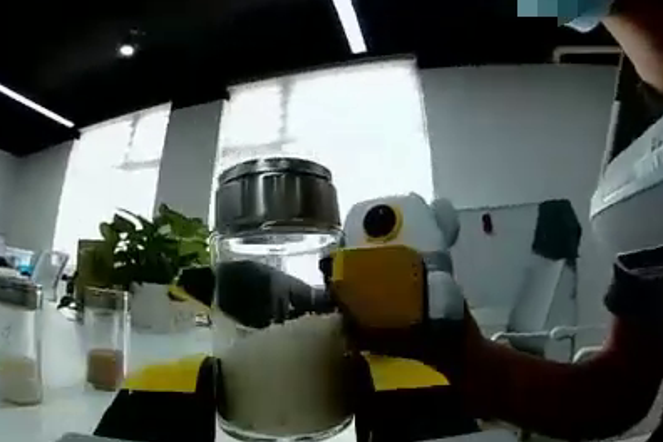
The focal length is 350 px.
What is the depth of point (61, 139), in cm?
405.9
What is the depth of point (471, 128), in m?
2.24
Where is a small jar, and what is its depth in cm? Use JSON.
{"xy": [278, 330], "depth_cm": 9.4}
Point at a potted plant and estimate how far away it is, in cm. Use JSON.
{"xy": [139, 253], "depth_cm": 95.4}
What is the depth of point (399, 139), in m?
2.51
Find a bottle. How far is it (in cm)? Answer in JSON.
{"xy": [17, 297], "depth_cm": 24.4}
